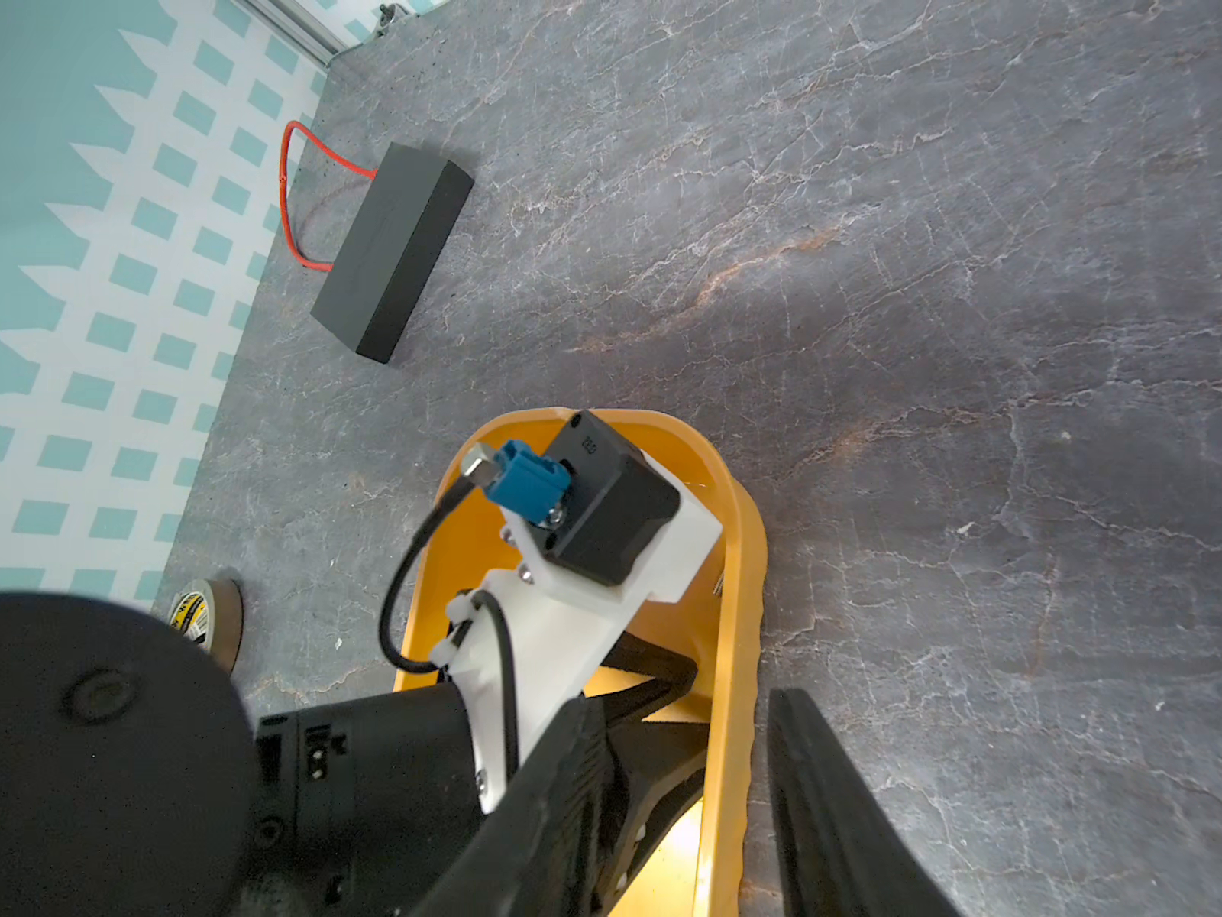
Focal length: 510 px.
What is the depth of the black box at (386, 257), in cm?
38.8
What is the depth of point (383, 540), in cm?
37.6
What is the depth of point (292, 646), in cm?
40.1
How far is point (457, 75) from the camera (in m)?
0.476
